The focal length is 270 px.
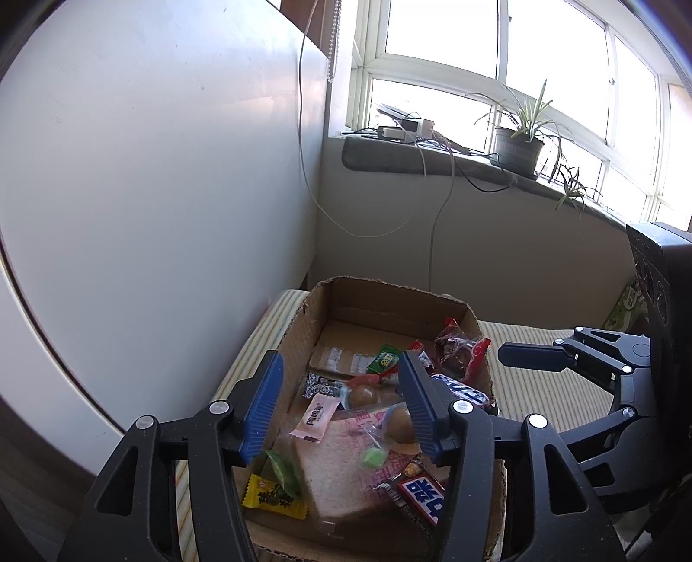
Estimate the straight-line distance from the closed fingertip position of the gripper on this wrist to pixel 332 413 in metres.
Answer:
0.08

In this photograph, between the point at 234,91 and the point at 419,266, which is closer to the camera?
the point at 234,91

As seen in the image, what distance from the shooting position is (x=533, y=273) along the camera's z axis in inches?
24.39

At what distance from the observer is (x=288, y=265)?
0.48m

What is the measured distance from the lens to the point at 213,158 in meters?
0.19

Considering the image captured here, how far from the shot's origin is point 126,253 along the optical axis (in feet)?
0.40

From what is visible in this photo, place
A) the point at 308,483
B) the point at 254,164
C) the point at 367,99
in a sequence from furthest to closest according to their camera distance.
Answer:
the point at 367,99
the point at 254,164
the point at 308,483

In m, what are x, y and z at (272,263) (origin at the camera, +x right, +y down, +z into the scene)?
(-0.105, -0.037, 0.397)

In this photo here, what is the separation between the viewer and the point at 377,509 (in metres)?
0.12

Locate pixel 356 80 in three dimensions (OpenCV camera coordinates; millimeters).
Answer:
(75, -977, 980)

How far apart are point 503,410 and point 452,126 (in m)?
1.34

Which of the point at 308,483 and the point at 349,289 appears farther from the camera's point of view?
the point at 349,289

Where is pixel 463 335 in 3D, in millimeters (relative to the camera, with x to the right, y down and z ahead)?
(119, 47, 237)

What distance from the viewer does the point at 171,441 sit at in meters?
0.06

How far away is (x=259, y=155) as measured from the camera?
10.90 inches

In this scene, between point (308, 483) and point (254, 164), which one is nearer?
point (308, 483)

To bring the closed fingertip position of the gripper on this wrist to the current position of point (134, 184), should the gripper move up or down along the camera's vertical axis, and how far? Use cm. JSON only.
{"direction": "up", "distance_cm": 9.6}

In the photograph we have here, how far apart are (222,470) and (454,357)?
8.14 inches

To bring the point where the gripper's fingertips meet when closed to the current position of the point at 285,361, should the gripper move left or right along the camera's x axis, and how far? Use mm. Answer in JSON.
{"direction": "left", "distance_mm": 45}

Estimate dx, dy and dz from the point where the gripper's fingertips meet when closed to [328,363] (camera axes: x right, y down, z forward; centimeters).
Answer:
(-1.2, 4.2, 12.9)

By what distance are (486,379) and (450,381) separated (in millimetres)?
39

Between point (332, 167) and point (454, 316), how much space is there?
463mm

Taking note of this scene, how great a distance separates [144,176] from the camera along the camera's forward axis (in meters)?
0.12

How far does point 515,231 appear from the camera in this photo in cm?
57.4

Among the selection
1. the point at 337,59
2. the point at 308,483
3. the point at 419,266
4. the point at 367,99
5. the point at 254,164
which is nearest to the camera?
the point at 308,483

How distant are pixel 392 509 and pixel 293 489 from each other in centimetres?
6.7

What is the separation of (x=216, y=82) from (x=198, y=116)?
3.9 centimetres
